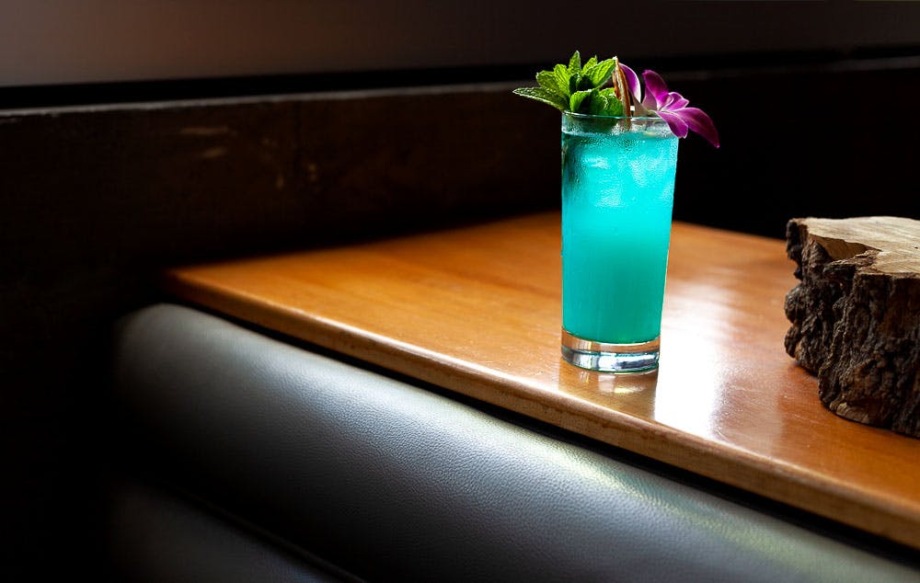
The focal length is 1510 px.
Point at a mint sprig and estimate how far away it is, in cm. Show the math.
Location: (578, 87)
Edge pixels: (514, 89), (615, 90)
Size in pixels = sqrt((615 - 514)^2 + (90 - 89)^2) = 101 px
Physical size: about 5.9 cm
Distance from the camera = focal length * physical size / size in pixels = 1510 * 5.9 / 101 = 88.2 cm
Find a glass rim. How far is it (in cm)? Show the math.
Location: (613, 117)
Edge pixels: (562, 114), (666, 122)
Size in pixels = sqrt((666 - 562)^2 + (122 - 114)^2) = 104 px
Physical size: about 6.1 cm
Distance from the camera = focal length * physical size / size in pixels = 1510 * 6.1 / 104 = 88.6 cm
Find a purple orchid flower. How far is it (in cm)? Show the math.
Location: (669, 106)
Edge pixels: (620, 67), (718, 141)
Size in pixels = sqrt((718 - 620)^2 + (141 - 67)^2) = 123 px
Physical size: about 7.0 cm
Distance from the camera = focal length * physical size / size in pixels = 1510 * 7.0 / 123 = 85.9 cm
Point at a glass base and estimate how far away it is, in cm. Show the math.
Location: (610, 354)
Edge pixels: (562, 350), (657, 359)
Size in pixels = sqrt((657 - 562)^2 + (359 - 350)^2) = 95 px
Physical size: about 5.9 cm
Distance from the camera = focal length * physical size / size in pixels = 1510 * 5.9 / 95 = 93.8 cm
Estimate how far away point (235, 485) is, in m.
1.056
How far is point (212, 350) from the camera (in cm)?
110.3
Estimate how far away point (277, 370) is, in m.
1.044
